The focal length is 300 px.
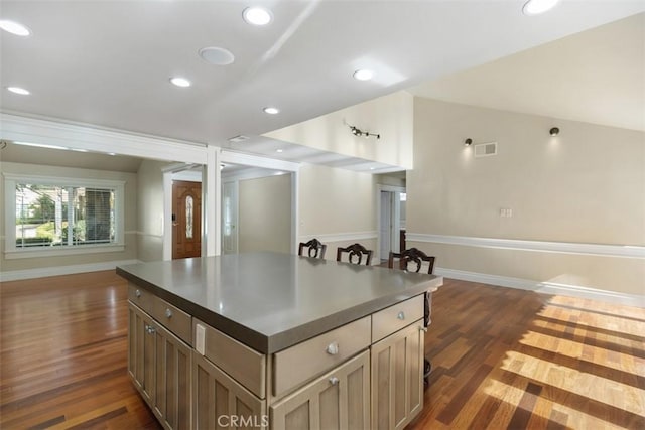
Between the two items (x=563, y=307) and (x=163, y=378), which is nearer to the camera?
(x=163, y=378)

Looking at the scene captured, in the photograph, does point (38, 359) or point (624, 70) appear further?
point (624, 70)

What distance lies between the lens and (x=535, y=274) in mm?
4910

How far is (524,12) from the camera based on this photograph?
146 centimetres

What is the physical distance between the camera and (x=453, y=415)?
1872mm

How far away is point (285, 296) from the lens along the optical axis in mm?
1409

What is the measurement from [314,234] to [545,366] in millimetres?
4101

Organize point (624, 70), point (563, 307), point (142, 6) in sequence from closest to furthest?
point (142, 6)
point (624, 70)
point (563, 307)

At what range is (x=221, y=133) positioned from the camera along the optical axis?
3.77m

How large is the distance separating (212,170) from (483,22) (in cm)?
387

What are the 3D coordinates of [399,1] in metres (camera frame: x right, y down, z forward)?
(0.36, -1.01, 1.39)

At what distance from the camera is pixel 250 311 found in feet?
3.87

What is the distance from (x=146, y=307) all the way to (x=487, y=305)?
4147 millimetres

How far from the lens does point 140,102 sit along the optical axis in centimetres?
272

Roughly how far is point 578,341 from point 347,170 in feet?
15.6

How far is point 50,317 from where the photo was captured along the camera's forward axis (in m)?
3.56

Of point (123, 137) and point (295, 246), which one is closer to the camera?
point (123, 137)

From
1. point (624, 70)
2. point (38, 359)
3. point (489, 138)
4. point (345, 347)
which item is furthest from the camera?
point (489, 138)

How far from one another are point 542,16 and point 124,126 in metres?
3.94

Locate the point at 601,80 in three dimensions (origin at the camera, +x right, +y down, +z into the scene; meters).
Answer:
(3.14, -1.52, 3.34)

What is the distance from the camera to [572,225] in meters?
4.57

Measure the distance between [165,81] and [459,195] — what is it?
526cm

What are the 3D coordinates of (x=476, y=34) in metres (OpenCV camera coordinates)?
(0.86, -1.01, 1.65)
